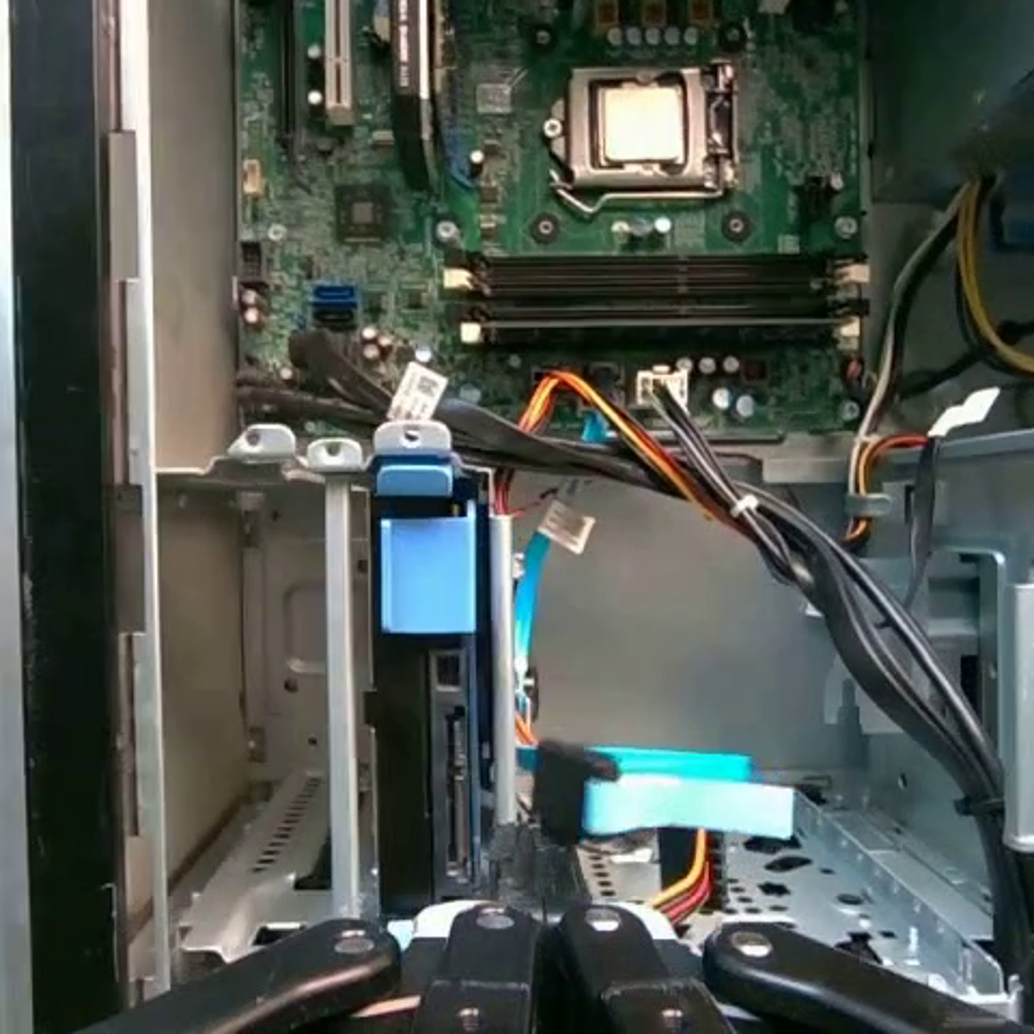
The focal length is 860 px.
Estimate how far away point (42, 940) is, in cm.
17.7
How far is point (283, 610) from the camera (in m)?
0.35
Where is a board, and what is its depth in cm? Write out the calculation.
Location: (330, 205)
Opposite edges: (240, 216), (862, 216)
Size in pixels = 862 - 240 = 622 px
Actual size: about 24.3 cm
Depth = focal length * actual size / size in pixels = 860 * 24.3 / 622 = 33.6 cm
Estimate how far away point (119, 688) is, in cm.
18.1
